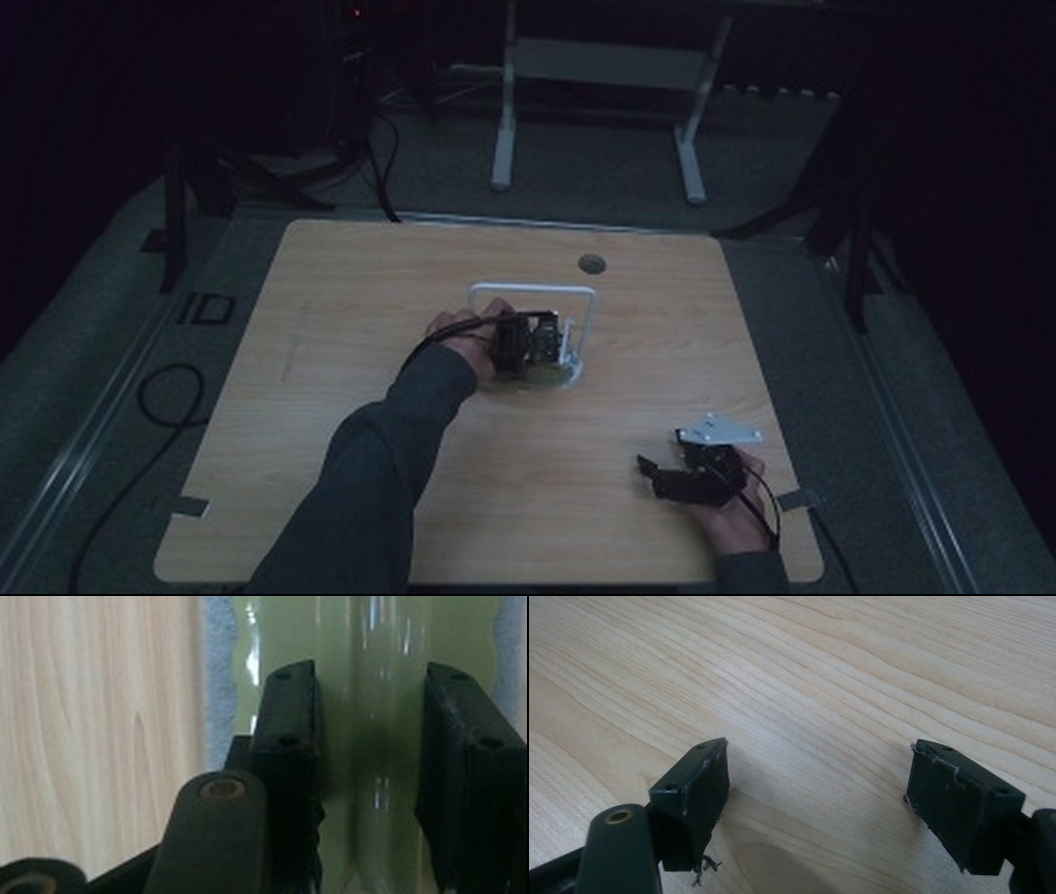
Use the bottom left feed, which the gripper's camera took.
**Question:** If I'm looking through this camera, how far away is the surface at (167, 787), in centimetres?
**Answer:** 24.2 centimetres

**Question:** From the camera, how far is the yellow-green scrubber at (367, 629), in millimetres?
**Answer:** 89 millimetres

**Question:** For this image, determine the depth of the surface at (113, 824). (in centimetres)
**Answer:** 26.7 centimetres

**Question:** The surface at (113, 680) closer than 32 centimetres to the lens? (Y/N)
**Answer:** Y

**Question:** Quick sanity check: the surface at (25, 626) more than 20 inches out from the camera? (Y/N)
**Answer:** N

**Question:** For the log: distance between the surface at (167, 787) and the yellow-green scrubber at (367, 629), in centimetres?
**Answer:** 16.9 centimetres

